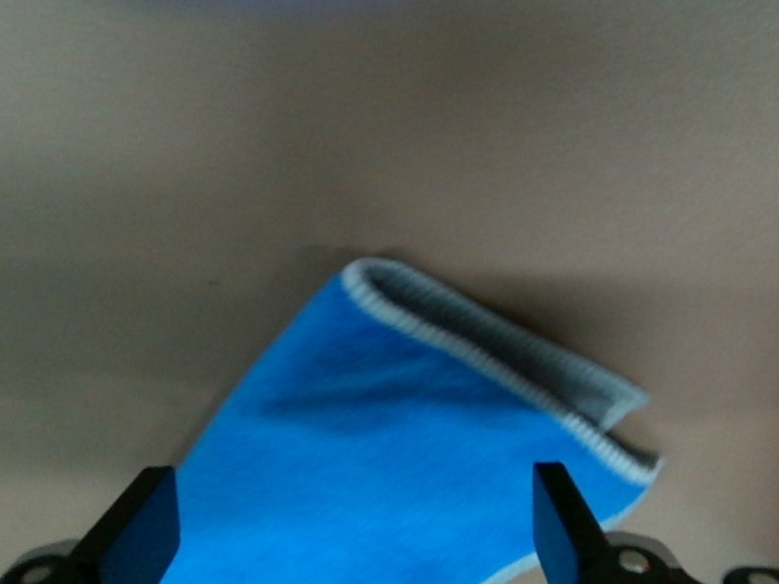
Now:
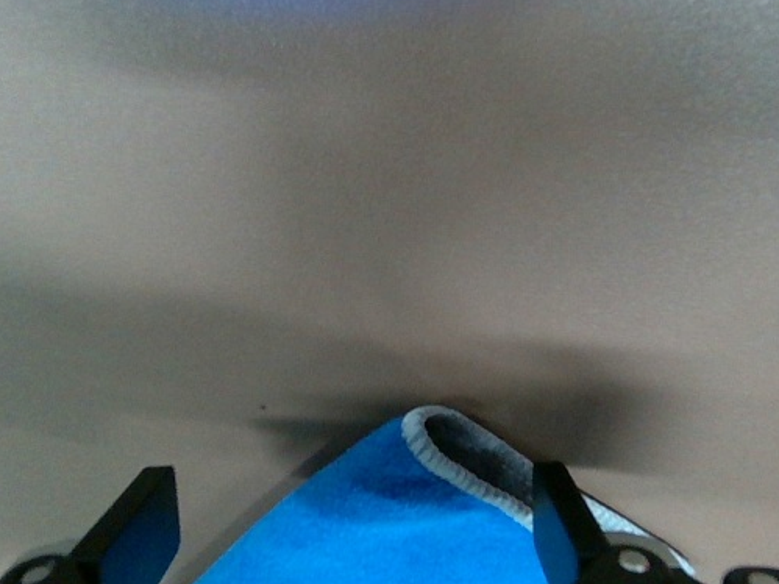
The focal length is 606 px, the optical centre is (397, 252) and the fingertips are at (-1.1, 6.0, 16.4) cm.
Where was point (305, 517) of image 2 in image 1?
[268, 384]
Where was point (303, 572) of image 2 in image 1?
[276, 440]
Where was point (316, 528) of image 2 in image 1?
[280, 393]
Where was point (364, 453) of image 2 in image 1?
[314, 312]
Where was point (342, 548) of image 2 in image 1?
[309, 411]
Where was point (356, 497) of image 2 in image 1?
[314, 355]
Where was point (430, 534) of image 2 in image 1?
[392, 387]
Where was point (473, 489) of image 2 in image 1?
[426, 335]
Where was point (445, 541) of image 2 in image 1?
[409, 394]
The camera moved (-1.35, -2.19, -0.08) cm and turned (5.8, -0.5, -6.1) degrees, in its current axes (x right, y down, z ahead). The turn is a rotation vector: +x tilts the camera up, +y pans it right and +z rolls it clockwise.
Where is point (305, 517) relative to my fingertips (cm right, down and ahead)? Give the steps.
Same point in image 1: (268, 384)
Lens distortion: small
With the camera's turn undone = (268, 384) rotated by (-5.8, 0.5, 6.1) degrees = (253, 435)
Disparity in y = 435 - 517 = -82 px
Pixels from centre = 435 - 252 = 183 px
Depth = (focal length * move down - pixels from centre * move ahead) / disparity = (606 * (-2.19) - 183 * (-0.08)) / (-82) = (-1327.14 - (-14.64)) / (-82) = -1312.5 / (-82) = 16.0 cm
Right of the camera = (x - centre x) * depth / focal length = (305 - 397) * 16.0 / 606 = -2.4 cm
Down from the camera = (y - centre y) * depth / focal length = (517 - 252) * 16.0 / 606 = 7.0 cm
From the fingertips = (right, down, depth) - fingertips = (-2.4, 7.0, 16.0) - (-1.1, 6.0, 16.4) = (-1.3, 1.0, -0.4) cm
Between the fingers? maybe
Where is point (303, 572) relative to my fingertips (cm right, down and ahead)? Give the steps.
Same point in image 1: (276, 440)
Lens distortion: small
With the camera's turn undone = (276, 440) rotated by (-5.8, 0.5, 6.1) degrees = (254, 495)
Disparity in y = 495 - 572 = -77 px
Pixels from centre = 495 - 252 = 243 px
Depth = (focal length * move down - pixels from centre * move ahead) / disparity = (606 * (-2.19) - 243 * (-0.08)) / (-77) = (-1327.14 - (-19.44)) / (-77) = -1307.7 / (-77) = 17.0 cm
Right of the camera = (x - centre x) * depth / focal length = (303 - 397) * 17.0 / 606 = -2.6 cm
Down from the camera = (y - centre y) * depth / focal length = (572 - 252) * 17.0 / 606 = 9.0 cm
From the fingertips = (right, down, depth) - fingertips = (-2.6, 9.0, 17.0) - (-1.1, 6.0, 16.4) = (-1.5, 3.0, 0.6) cm
Between the fingers? no
